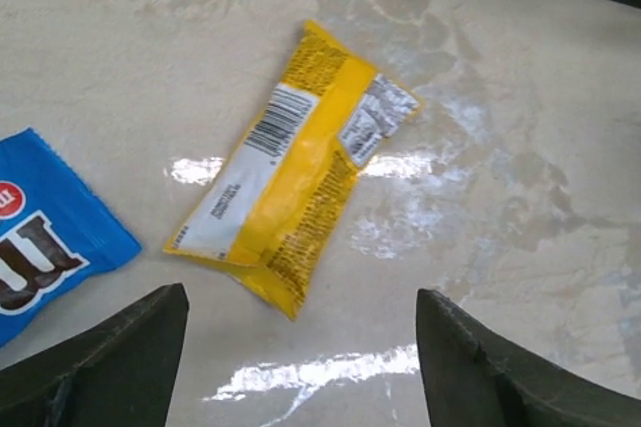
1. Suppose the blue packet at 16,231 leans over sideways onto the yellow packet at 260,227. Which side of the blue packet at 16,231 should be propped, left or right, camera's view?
right
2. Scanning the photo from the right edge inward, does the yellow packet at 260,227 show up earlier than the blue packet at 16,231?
yes
